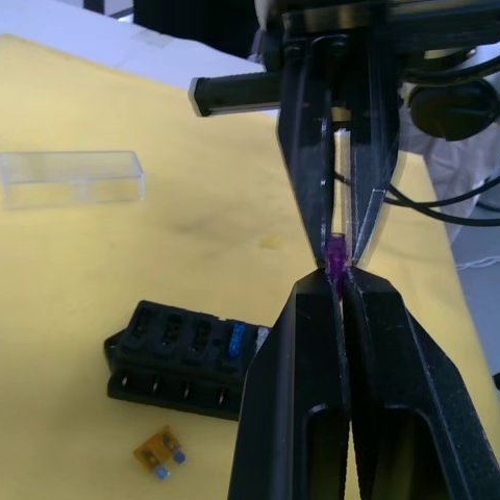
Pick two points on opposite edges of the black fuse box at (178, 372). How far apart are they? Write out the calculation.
Actual span ~ 4.8 cm
Edge pixels: (171, 408), (192, 312)
Span in the image = sqrt((192 - 171)**2 + (408 - 312)**2) = 98 px
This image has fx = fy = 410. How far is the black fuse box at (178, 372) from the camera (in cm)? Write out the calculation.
Depth = focal length * actual span / span in the image = 410 * 4.8 / 98 = 20.1 cm
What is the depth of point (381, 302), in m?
0.07
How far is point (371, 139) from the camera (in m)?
0.11
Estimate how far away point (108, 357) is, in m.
0.21
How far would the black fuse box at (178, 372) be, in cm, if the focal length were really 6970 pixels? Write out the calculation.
Depth = focal length * actual span / span in the image = 6970 * 4.8 / 98 = 341.4 cm
